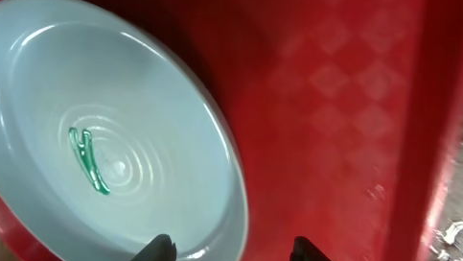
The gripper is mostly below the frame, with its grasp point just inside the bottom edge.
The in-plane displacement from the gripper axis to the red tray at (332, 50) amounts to 4 centimeters right and 5 centimeters up.
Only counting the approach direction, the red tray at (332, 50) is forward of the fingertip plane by 5 centimeters.
